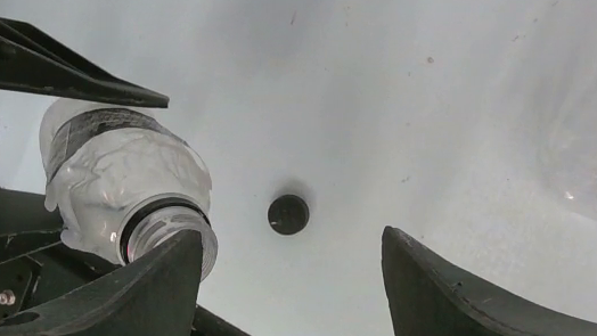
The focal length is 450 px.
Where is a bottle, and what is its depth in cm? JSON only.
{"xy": [127, 182], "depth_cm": 16.3}
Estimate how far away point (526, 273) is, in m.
0.31
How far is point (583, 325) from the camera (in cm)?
7.3
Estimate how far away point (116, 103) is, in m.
0.20
